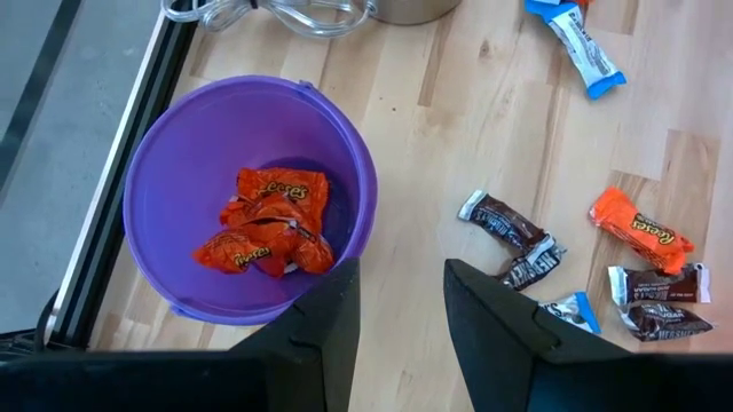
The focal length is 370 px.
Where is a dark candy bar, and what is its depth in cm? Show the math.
Location: (657, 322)
Edges: (625, 324), (701, 318)
Size in pixels = √((701 − 625)² + (324 − 318)²) = 76 px
True size ≈ 5.8 cm
Depth = focal length × true size / size in pixels = 370 × 5.8 / 76 = 28.2 cm
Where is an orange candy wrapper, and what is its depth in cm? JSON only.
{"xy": [653, 239], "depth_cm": 28.9}
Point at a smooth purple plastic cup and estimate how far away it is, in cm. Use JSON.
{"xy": [258, 121], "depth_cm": 27.1}
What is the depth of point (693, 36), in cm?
33.1
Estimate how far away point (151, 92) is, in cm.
33.3
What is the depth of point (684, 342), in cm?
29.6
